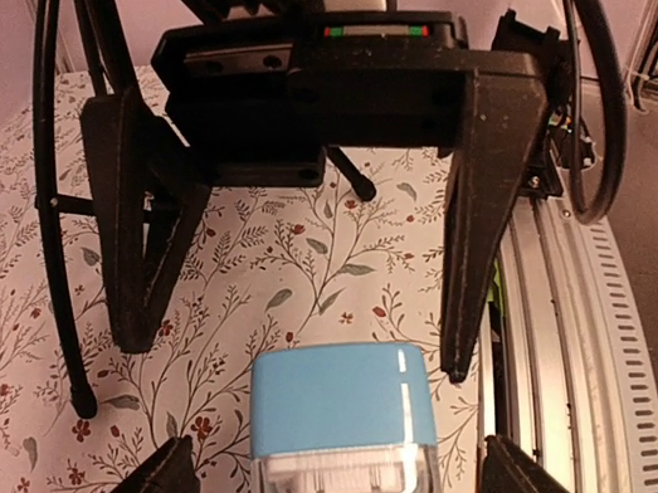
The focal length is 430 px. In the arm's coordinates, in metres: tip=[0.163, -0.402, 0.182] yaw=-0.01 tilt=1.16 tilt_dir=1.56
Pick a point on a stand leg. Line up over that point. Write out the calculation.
Stand leg: at (364, 188)
Going straight down, the gripper lands at: (338, 462)
Offset right in the image: about 0.022 m
Offset up in the image: about 0.273 m
Image right, in the arm's axes = (cos(yaw), sin(yaw)) = (cos(-0.01), sin(-0.01)) = (1.000, -0.010)
Image up, in the arm's axes = (-sin(yaw), cos(yaw)) = (0.010, 1.000)
Move = offset right * image right + offset up * image up = 0.022 * (1.000, -0.010) + 0.273 * (0.010, 1.000) = (0.025, 0.273) m
Goal = tip + move = (0.163, -0.402) + (0.025, 0.273) = (0.188, -0.129) m
Distance to move = sqrt(0.025^2 + 0.273^2) = 0.274 m
Lined up already (within 0.02 m)? 0.274 >= 0.02, so no
